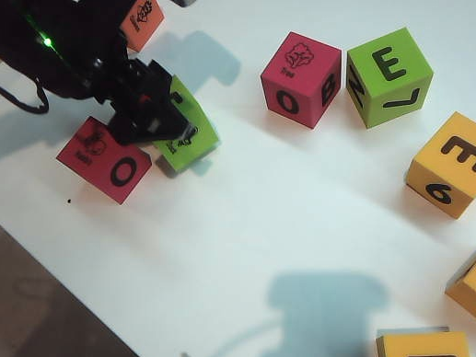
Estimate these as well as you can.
### To push the yellow cube at column 463, row 156 away from the lime-green block at column 389, row 71, should I put my hand on the right or left side of the yellow cube at column 463, row 156, as seen from the camera?
Left.

### If a horizontal line sweeps down the photo from its top edge, which would it touch first, the yellow cube at column 463, row 156 or the red block at column 301, row 78?
The red block.

### Pulling the yellow cube at column 463, row 156 toward the side edge of the photo it's closest to: right or left?
Right.

### Which vertical line of a 3x3 composition grid lies closer to the lime-green block at column 389, row 71: left or right?
Right.

